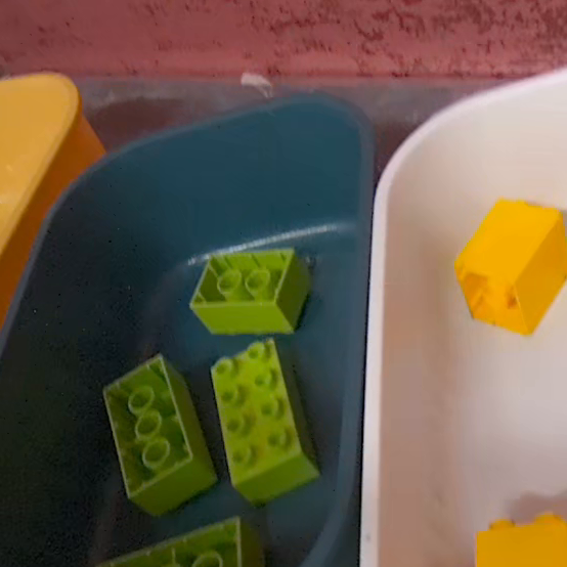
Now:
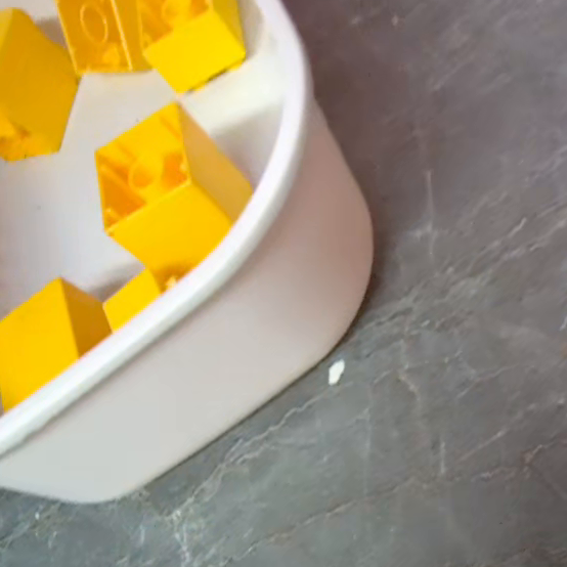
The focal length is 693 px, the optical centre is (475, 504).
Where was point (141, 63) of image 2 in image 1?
out of view
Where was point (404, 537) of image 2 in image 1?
out of view
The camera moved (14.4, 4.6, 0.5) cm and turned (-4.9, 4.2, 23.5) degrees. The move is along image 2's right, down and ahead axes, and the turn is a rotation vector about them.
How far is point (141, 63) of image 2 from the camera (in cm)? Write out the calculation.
In image 1: out of view, so can't triangulate
Estimated depth ≈ 27.9 cm
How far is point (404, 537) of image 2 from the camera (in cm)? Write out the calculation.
In image 1: out of view, so can't triangulate
Estimated depth ≈ 20.0 cm
